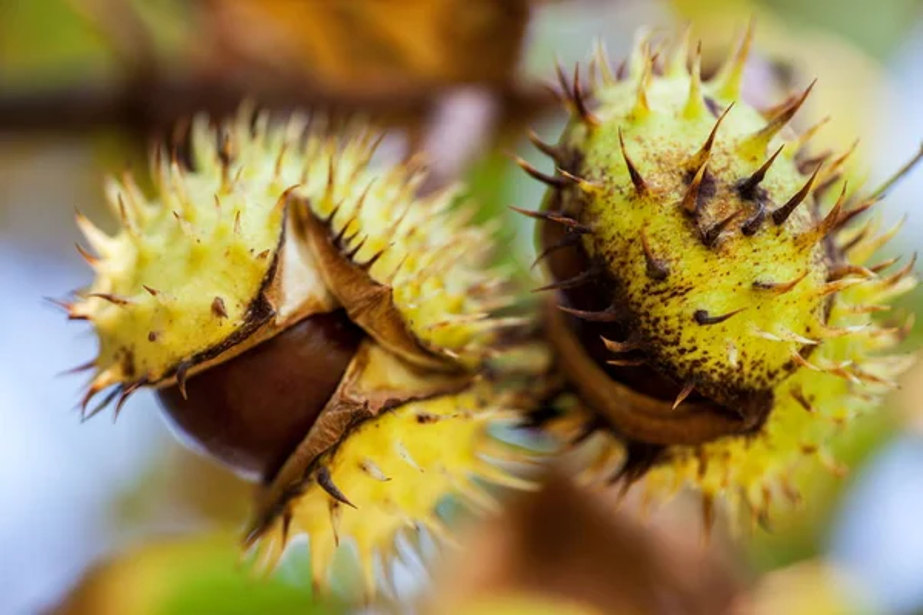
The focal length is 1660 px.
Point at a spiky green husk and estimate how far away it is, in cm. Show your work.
Pixel: (716, 280)
Edge pixels: (642, 36), (785, 492)
Size in the image = sqrt((785 - 642)^2 + (492 - 36)^2) = 478 px
Real size: about 5.4 cm
Distance from the camera = focal length * real size / size in the image = 1660 * 5.4 / 478 = 18.8 cm
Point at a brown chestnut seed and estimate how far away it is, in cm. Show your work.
Pixel: (265, 395)
Edge pixels: (191, 446), (360, 329)
Size in the image = sqrt((360 - 191)^2 + (446 - 329)^2) = 206 px
Real size: about 2.4 cm
Distance from the camera = focal length * real size / size in the image = 1660 * 2.4 / 206 = 19.3 cm
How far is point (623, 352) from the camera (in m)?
0.189
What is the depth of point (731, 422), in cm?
19.5
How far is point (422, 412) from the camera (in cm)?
19.8
